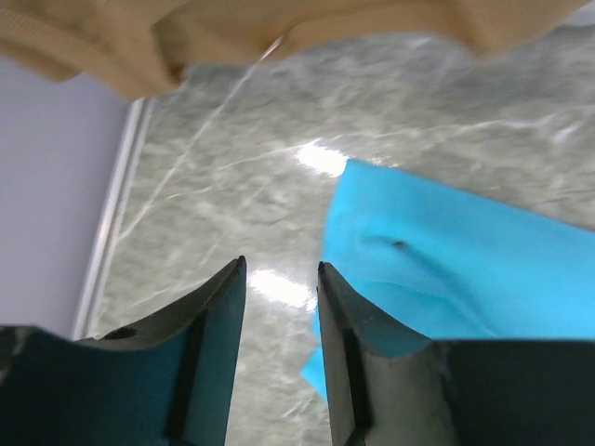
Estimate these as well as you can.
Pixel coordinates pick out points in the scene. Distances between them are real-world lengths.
How far apart, point to point, are the spot at pixel x=303, y=91 and the spot at pixel x=72, y=298? around 321 millimeters
How far apart, point to point, are the spot at pixel x=241, y=101 and the spot at pixel x=417, y=80? around 143 millimeters
How far apart, point to point, are the spot at pixel x=432, y=228 and the spot at pixel x=294, y=187? around 115 millimeters
Camera distance of the spot at pixel x=303, y=91? around 295 millimeters
Tell me if the spot at pixel x=241, y=101 is beyond 100 millimeters from the camera. True or false? true
